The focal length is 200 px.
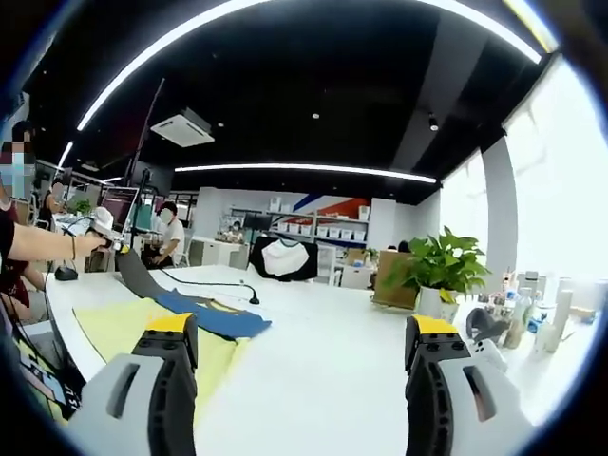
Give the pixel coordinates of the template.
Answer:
(114, 323)

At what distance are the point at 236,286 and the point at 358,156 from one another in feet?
11.452

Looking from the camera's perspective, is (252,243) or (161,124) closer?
(161,124)

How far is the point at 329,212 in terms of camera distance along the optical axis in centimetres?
544.3

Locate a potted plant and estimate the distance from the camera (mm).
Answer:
(437, 266), 582 mm

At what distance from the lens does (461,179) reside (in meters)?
2.733

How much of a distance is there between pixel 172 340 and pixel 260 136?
377.2 centimetres

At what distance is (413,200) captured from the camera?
16.368 feet

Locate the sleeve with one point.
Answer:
(137, 275)

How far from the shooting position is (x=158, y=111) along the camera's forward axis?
90.13 inches

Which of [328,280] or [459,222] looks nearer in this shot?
[328,280]

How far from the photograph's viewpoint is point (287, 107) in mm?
2485

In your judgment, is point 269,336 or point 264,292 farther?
point 264,292

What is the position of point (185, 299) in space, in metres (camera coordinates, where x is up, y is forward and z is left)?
(-0.224, 0.514, 0.359)

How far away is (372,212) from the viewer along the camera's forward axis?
17.100 ft

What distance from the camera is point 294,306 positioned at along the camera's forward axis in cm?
69.6

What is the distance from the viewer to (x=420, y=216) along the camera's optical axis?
4738mm

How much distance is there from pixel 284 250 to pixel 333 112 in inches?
84.43

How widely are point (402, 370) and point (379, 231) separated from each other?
5115 millimetres

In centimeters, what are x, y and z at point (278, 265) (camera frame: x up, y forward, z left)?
(-25.3, 129.4, 15.4)
